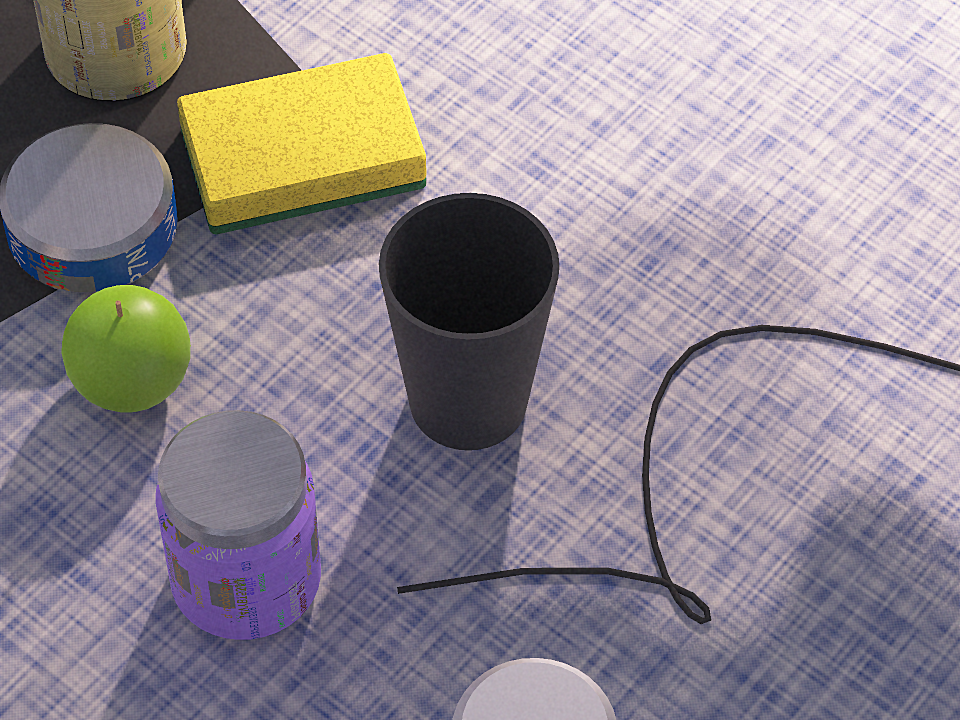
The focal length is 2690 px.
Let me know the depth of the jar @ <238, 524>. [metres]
1.14 metres
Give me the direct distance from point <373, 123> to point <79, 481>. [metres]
0.24 metres
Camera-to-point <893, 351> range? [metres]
1.31 metres
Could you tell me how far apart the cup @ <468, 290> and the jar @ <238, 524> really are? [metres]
0.19 metres
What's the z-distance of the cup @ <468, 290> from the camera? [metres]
1.27 metres
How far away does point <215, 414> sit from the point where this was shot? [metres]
1.17 metres
